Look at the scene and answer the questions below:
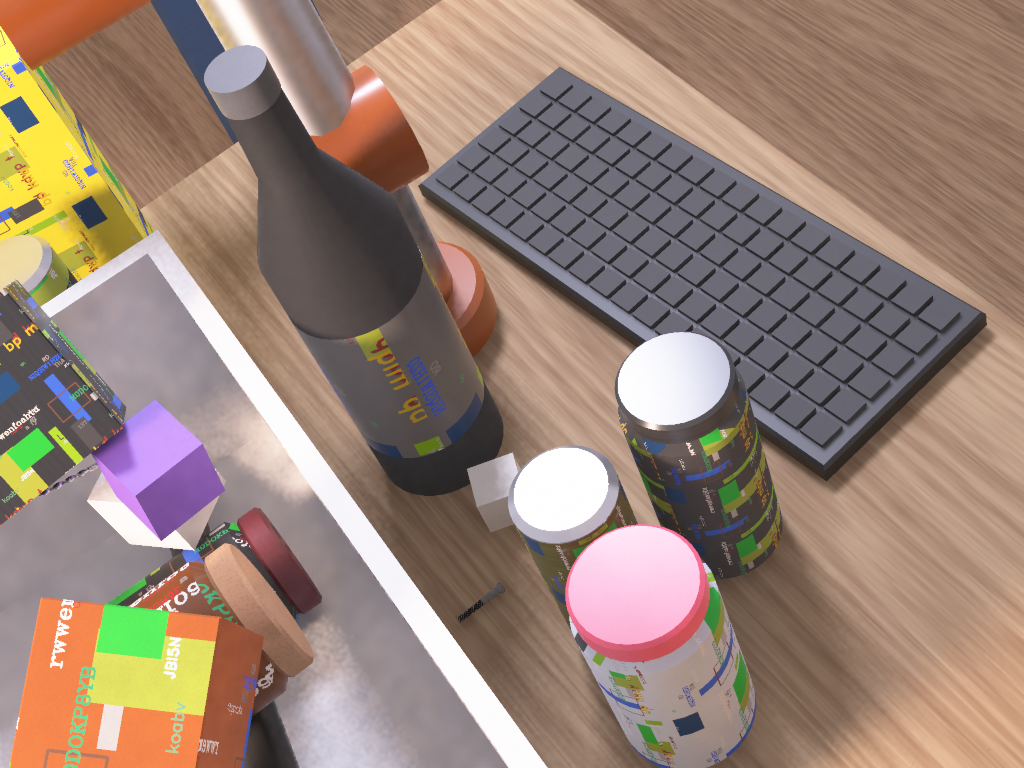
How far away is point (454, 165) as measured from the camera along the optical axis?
106.6 centimetres

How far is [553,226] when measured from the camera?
1.01 m

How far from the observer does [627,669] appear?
0.71m

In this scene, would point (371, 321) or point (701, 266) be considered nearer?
point (371, 321)

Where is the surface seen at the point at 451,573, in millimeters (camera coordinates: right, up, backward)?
(-33, -105, -900)

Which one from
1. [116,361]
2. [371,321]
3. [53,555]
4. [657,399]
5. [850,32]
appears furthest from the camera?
[850,32]

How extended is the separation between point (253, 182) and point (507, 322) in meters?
0.25

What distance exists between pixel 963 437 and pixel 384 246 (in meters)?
0.32

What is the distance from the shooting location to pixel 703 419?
74.0 cm

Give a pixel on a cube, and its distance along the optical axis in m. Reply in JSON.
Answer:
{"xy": [158, 470], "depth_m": 0.797}

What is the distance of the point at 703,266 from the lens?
37.67 inches

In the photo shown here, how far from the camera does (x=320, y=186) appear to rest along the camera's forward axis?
769mm

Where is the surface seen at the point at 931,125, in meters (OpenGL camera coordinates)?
(0.554, 0.341, -2.147)

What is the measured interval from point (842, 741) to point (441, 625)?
22.5cm

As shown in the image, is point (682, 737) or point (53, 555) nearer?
point (682, 737)

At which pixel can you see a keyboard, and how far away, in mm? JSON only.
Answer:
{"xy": [705, 264], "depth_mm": 957}

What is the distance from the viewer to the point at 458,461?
915mm

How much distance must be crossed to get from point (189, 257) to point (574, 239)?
0.28 m

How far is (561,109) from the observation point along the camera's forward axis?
1.07 metres
